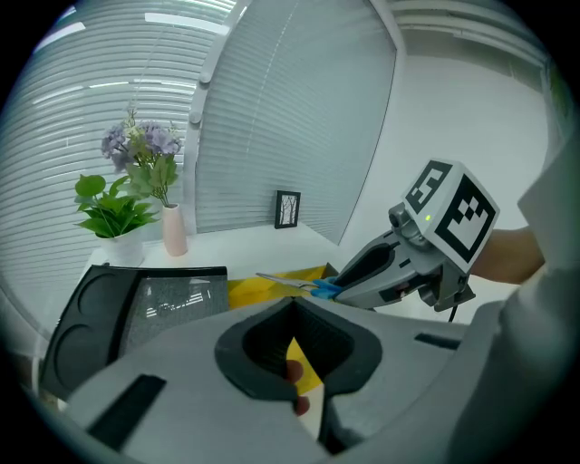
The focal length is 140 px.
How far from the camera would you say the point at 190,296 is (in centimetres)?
16.0

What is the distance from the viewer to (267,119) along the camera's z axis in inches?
14.66

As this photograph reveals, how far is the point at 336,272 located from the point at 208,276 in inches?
10.45

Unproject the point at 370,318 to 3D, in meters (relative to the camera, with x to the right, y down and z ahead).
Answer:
(0.041, 0.046, 0.059)

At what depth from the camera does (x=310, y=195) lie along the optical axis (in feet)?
2.21

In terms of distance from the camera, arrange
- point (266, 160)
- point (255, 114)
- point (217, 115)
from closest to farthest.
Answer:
point (217, 115), point (255, 114), point (266, 160)

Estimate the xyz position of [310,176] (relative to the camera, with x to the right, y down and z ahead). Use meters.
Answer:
(0.089, -0.258, 0.614)

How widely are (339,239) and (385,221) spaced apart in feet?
1.37

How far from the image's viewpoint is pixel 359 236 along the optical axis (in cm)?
108.0

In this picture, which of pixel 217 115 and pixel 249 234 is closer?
pixel 217 115

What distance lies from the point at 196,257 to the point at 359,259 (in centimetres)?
36.1

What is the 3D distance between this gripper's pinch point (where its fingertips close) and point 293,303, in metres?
0.01

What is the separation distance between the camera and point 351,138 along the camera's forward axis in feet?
2.14

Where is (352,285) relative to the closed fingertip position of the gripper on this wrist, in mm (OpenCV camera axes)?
(64, 10, 38)

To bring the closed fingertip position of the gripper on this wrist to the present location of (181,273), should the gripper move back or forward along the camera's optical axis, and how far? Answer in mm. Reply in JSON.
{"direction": "forward", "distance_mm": 66}

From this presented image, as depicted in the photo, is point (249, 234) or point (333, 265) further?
point (249, 234)

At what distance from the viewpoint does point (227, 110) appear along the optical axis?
0.29 metres

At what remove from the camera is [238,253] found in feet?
1.21

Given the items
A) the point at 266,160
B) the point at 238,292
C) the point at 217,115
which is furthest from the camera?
the point at 266,160

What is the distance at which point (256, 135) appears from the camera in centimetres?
38.1

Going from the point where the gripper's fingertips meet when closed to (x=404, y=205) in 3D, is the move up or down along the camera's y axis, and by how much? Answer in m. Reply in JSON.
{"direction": "up", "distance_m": 0.083}

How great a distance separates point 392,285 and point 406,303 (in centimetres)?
37.2

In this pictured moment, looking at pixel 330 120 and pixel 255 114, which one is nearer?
pixel 255 114

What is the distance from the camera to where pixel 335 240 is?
3.749 feet

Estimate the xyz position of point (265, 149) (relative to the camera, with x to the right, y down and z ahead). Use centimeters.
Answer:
(-8.8, -28.0, 42.7)

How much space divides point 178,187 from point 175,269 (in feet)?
0.85

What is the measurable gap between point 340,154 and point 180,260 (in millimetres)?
820
